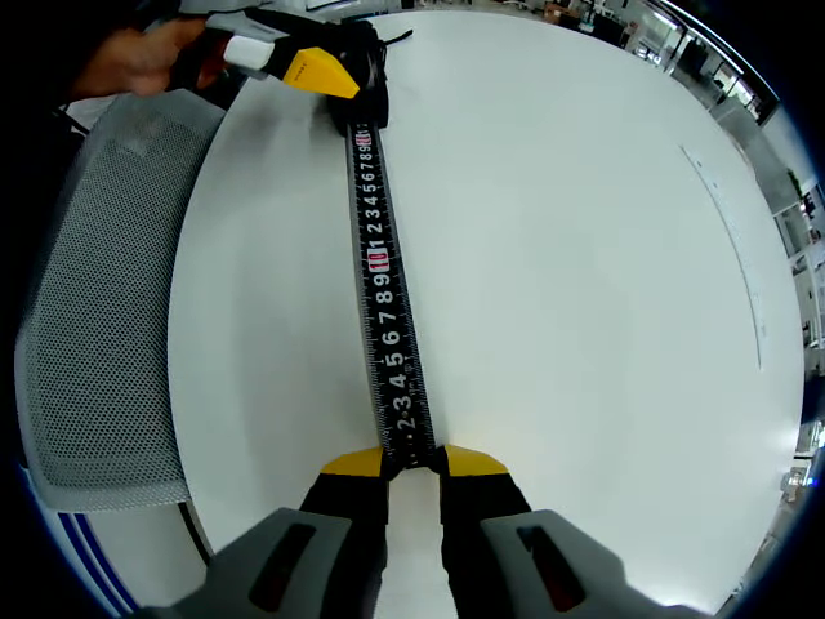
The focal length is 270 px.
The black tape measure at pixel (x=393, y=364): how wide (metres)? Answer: I'd put it at 0.022 metres.
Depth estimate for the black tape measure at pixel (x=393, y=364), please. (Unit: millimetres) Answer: 119 millimetres or so.
